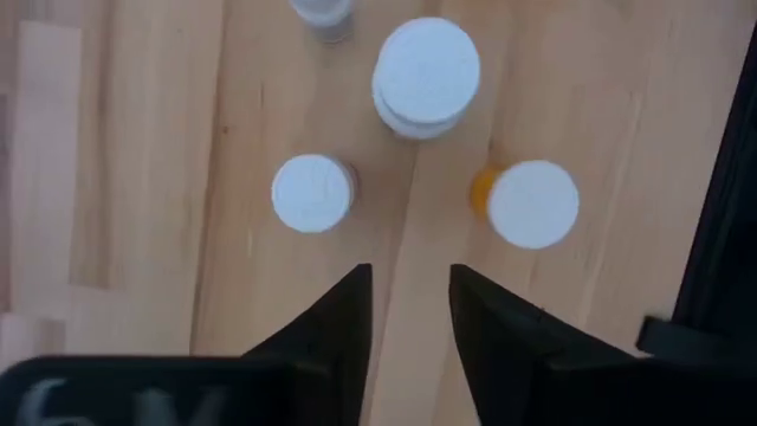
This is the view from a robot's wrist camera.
I'm curious how wide the white cap near (532, 206) is. -> Something like 4.8 cm.
How far into the scene is the white cap near (532, 206), counting from the camera? -> Roughly 20.4 cm from the viewpoint.
At what distance from the camera does the white bottle near (427, 75) appear? -> That's 16.8 cm.
